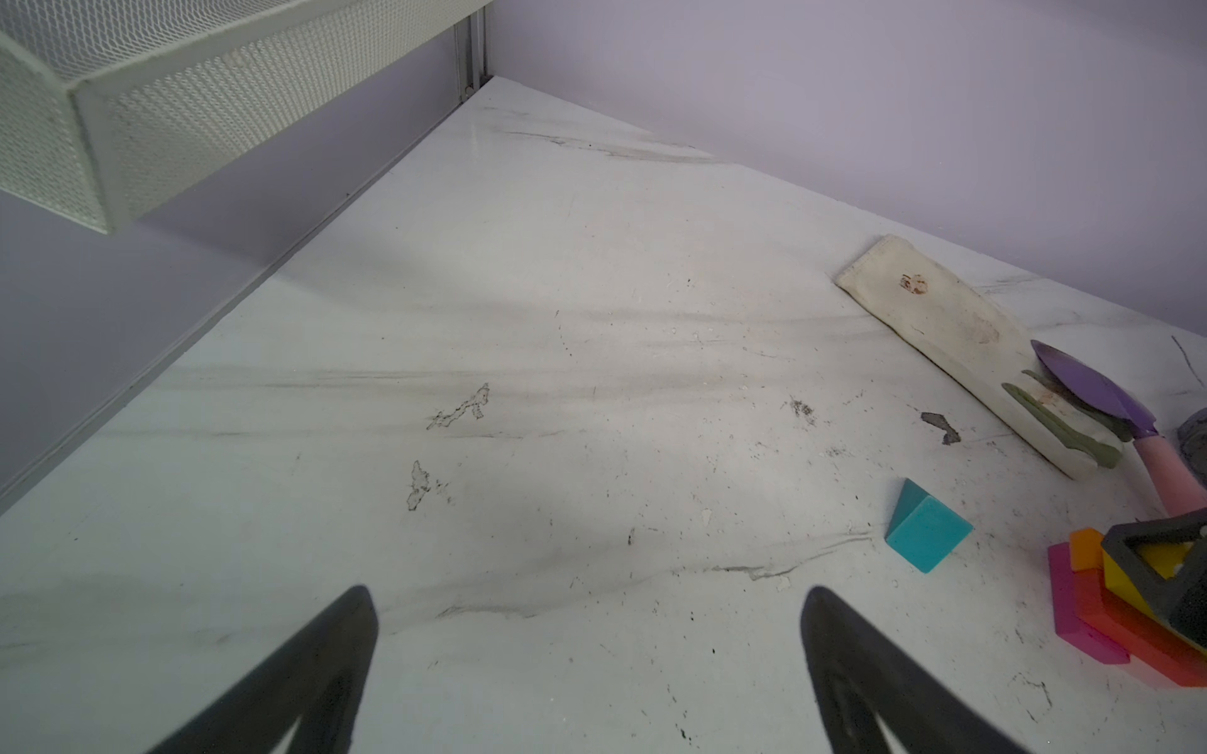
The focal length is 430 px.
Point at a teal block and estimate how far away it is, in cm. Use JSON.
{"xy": [928, 527], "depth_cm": 27.3}
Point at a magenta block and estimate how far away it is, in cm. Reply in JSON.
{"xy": [1075, 629], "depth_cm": 25.9}
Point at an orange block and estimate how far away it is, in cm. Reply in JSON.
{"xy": [1087, 538], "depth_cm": 27.8}
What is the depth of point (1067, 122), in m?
0.415
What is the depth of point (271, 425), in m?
0.257
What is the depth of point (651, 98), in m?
0.516
